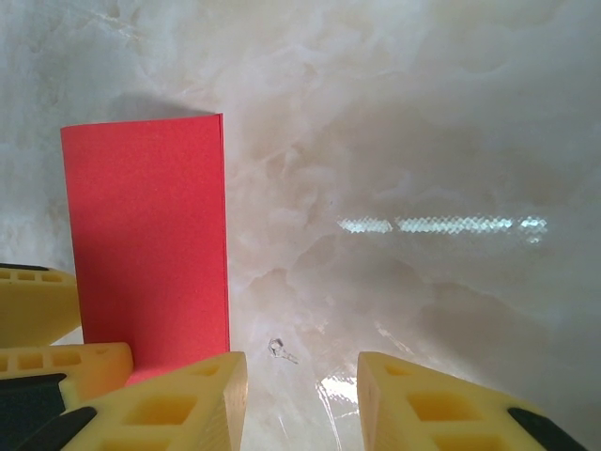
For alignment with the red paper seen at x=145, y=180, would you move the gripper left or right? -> left
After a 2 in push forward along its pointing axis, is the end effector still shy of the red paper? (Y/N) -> Y
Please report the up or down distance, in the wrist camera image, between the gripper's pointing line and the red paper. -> 1 in up
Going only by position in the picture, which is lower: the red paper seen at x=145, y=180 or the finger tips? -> the finger tips
